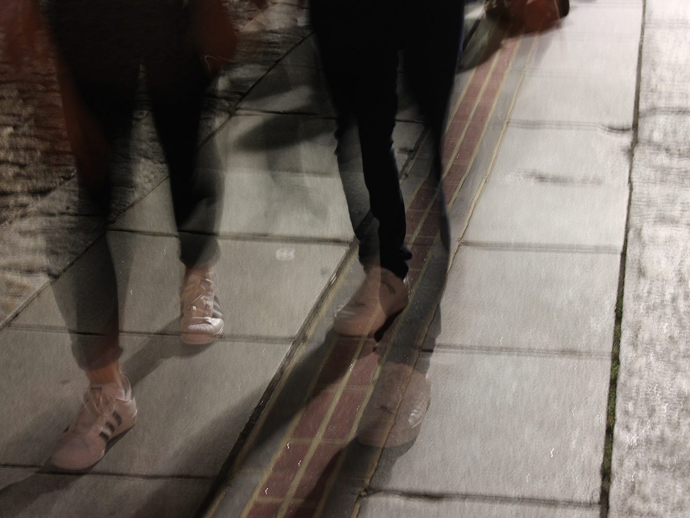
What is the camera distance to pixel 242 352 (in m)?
2.80

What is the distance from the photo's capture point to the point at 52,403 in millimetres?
2657

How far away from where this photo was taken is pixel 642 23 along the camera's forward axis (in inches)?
208

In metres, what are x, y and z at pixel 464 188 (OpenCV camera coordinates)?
(0.50, -0.30, 3.63)

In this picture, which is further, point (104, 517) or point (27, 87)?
point (27, 87)

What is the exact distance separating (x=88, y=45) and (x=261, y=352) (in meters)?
1.15

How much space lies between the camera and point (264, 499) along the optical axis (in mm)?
2247

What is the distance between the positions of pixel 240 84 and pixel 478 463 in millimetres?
3067

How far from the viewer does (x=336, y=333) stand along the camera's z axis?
112 inches

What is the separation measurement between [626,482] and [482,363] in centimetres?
60

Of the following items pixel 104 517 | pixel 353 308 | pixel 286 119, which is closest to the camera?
pixel 104 517

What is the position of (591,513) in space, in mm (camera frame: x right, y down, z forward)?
(606, 625, 2133)

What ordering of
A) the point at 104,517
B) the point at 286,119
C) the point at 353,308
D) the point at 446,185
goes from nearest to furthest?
the point at 104,517 → the point at 353,308 → the point at 446,185 → the point at 286,119

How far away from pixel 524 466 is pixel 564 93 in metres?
2.67

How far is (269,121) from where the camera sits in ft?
14.3

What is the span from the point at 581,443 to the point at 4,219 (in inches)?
102

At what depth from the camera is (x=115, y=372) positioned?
2511 millimetres

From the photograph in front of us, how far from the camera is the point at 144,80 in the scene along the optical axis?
2380 mm

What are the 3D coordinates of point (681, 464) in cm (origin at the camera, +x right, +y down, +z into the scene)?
(87, 53, 226)

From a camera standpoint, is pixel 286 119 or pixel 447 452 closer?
pixel 447 452

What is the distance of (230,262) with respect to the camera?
3.27 metres

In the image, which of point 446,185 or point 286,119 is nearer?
point 446,185

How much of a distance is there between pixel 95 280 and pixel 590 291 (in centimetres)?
164
